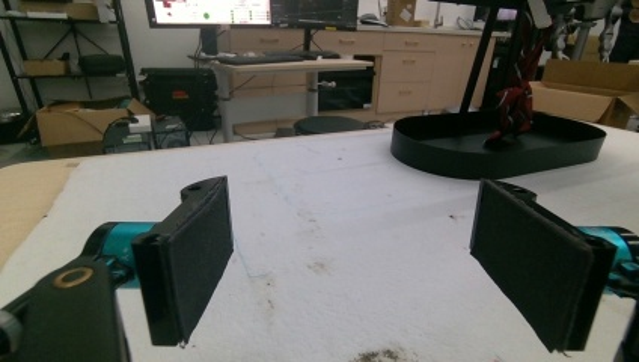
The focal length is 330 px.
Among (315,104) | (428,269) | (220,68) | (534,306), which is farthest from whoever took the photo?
(315,104)

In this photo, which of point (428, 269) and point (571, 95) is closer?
point (428, 269)

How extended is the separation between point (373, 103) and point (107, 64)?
2102 mm

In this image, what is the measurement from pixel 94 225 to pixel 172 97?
102.79 inches

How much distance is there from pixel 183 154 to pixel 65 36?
3083mm

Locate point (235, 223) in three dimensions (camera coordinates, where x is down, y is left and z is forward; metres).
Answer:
(0.034, 0.063, 0.249)

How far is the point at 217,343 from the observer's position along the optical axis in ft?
0.501

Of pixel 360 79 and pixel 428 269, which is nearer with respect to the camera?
pixel 428 269

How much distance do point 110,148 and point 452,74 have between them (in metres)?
2.682

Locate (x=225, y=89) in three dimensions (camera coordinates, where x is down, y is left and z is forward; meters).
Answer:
(-0.483, 0.496, 1.745)

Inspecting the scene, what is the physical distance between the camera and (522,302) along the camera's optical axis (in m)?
0.079

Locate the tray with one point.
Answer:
(452, 148)

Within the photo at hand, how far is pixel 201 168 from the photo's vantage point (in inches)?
13.69

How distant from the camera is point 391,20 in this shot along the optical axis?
268.6 cm

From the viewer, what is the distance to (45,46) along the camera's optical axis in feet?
8.431

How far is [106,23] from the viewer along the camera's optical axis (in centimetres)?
253.8

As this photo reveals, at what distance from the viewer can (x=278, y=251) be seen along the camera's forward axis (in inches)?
8.66

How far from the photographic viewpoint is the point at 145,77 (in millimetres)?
2498
